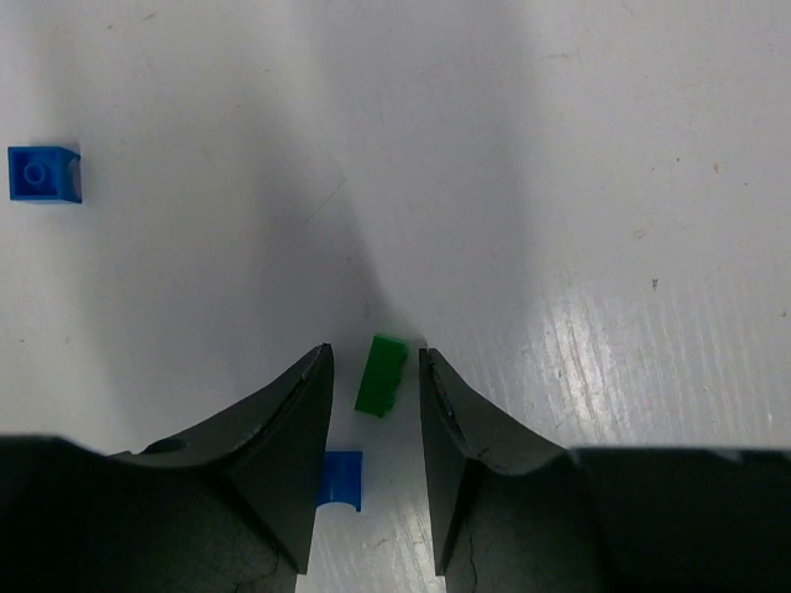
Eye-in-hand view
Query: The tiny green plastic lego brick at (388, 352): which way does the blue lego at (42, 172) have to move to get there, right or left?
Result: right
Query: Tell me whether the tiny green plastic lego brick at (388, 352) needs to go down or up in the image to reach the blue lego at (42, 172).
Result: up
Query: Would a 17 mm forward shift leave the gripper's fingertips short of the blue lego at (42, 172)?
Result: yes
